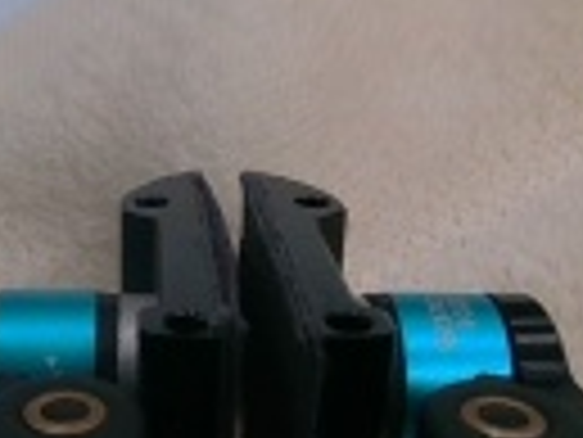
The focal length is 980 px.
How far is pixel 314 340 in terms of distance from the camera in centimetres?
8.0

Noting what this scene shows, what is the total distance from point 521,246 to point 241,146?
4.6cm

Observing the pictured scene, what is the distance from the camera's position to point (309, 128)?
165 mm

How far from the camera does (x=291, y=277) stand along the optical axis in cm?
9.0

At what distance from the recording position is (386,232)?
0.16m

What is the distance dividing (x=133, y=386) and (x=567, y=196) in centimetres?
10.6

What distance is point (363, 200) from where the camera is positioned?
16.0cm

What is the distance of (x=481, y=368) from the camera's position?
3.31 inches

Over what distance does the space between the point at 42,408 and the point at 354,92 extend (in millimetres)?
110

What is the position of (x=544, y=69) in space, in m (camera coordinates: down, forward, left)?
(-0.026, 0.182, -0.043)

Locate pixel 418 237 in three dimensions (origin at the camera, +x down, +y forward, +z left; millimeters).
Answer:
(3, 158, -19)

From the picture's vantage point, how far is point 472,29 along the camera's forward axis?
18.3cm

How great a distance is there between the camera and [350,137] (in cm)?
16.6

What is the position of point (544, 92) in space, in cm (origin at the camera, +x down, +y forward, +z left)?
(-2.2, 17.9, -4.3)

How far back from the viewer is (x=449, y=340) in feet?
0.28
